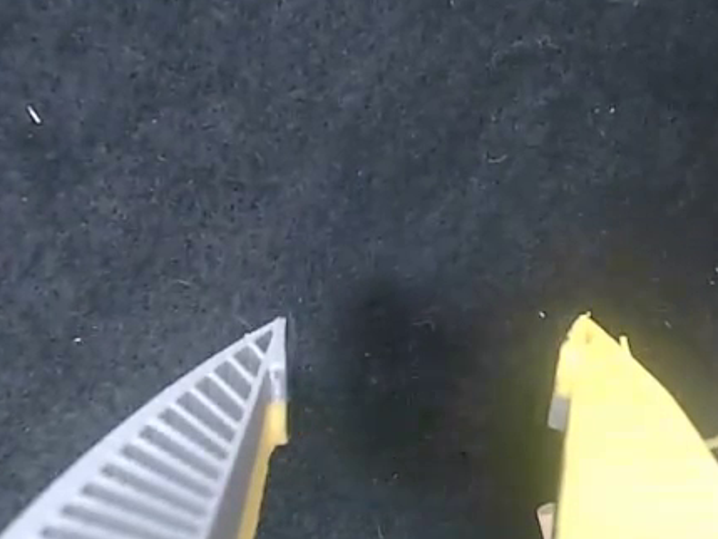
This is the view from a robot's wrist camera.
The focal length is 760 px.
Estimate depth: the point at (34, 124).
0.138 m

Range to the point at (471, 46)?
0.139 m

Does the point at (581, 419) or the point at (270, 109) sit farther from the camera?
the point at (270, 109)

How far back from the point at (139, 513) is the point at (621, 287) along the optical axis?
0.061 m

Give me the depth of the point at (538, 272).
0.145 m

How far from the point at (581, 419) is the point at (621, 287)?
0.050 m

